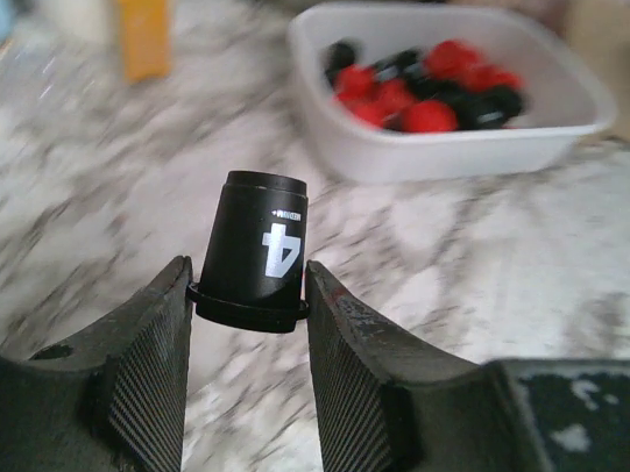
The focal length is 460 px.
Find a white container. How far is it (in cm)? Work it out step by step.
Pixel: (572, 107)
Opposite edges: (295, 97), (594, 77)
Size in pixels = √((594 - 295)² + (97 - 77)²) = 300 px
Actual size ≈ 25.0 cm
Distance from the camera = focal length · actual size / size in pixels = 460 · 25.0 / 300 = 38.3 cm
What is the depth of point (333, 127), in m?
0.316
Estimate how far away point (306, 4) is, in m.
0.449
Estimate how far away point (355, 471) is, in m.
0.076
